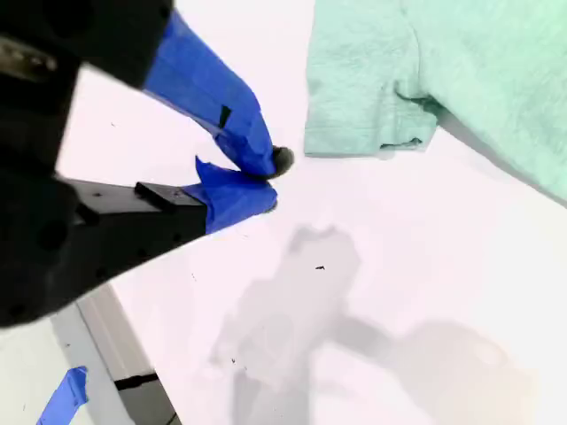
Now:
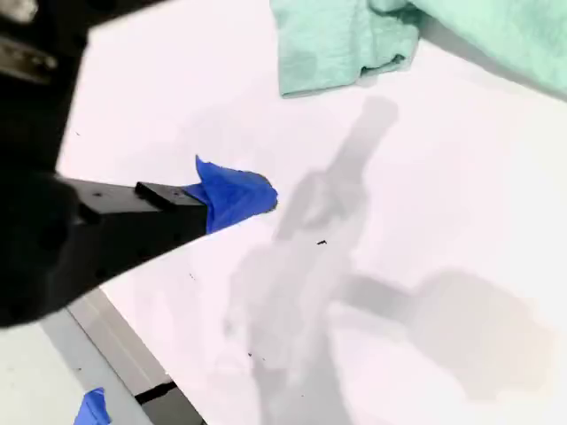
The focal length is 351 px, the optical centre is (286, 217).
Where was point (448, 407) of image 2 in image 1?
out of view
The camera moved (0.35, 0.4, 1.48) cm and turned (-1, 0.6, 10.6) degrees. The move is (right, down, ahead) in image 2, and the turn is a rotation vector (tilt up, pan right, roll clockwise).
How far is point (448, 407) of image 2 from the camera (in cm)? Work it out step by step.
In image 1: out of view, so can't triangulate
Estimated depth ≈ 12.5 cm
